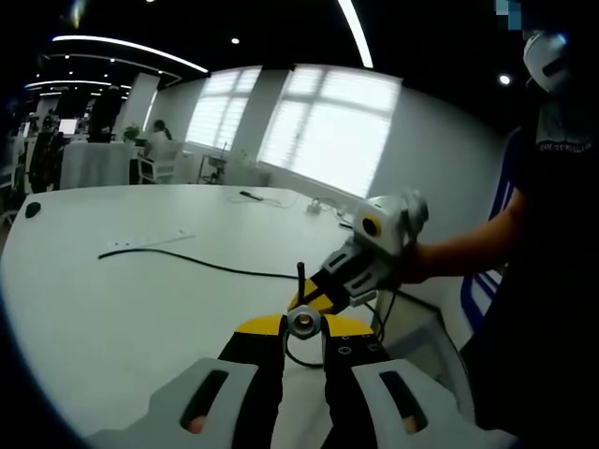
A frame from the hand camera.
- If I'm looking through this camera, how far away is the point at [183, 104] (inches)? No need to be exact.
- 150 inches.
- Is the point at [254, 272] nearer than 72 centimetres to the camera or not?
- Yes.
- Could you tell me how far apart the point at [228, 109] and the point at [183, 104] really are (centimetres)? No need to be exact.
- 205 centimetres.
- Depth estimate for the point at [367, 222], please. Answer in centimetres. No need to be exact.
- 21 centimetres.
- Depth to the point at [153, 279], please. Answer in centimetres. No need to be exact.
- 33 centimetres.
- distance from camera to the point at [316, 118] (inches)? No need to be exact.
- 101 inches.
